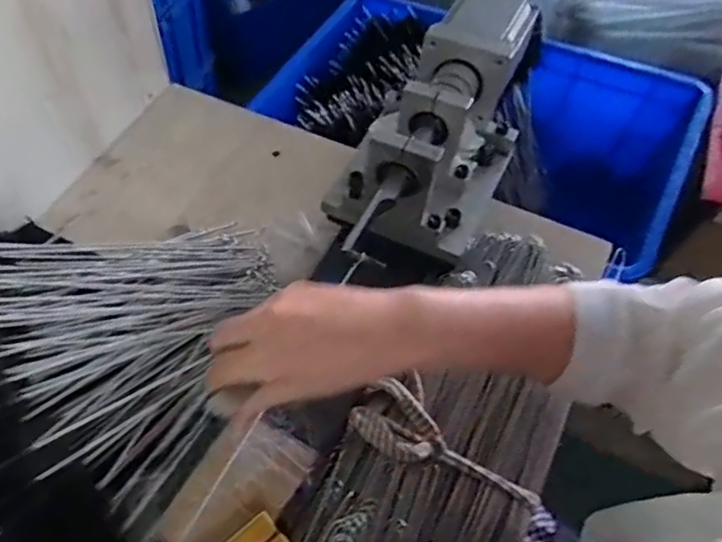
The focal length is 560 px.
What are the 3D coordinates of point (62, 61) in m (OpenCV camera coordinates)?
(-0.325, -0.227, 0.584)

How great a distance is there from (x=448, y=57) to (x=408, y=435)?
351 mm

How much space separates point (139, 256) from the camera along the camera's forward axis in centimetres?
54.5

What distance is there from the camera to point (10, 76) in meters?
0.532

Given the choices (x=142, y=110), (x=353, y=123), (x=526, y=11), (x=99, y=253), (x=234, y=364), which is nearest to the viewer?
(x=234, y=364)

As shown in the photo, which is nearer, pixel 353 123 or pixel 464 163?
pixel 464 163

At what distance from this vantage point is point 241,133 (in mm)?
739

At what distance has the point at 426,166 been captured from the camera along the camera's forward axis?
482 millimetres

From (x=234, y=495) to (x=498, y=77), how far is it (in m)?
0.448

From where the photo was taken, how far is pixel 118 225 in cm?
63.2

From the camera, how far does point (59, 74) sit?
0.588 metres

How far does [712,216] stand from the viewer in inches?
36.39

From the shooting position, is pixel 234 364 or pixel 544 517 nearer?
pixel 234 364

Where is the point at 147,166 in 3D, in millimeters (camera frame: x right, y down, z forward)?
(-274, -132, 691)

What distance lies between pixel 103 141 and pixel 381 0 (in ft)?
1.988

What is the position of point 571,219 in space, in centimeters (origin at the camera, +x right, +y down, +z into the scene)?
(33.8, -8.0, 101.7)

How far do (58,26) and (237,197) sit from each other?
0.261m

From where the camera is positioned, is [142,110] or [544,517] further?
[142,110]

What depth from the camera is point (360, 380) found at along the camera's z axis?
341 mm

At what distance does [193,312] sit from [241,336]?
0.187 meters

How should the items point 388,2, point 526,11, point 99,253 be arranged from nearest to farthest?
point 99,253 → point 526,11 → point 388,2

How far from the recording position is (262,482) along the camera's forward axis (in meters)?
0.442

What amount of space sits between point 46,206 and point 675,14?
3.873 feet
